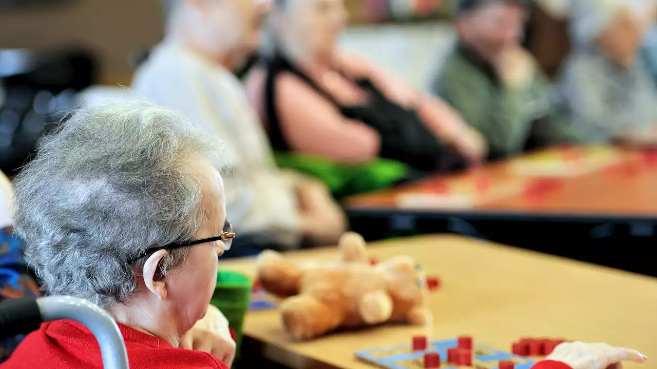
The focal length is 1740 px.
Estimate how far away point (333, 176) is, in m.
3.926
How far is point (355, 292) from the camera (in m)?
2.237
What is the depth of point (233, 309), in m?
2.192
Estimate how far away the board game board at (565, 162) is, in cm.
457.7
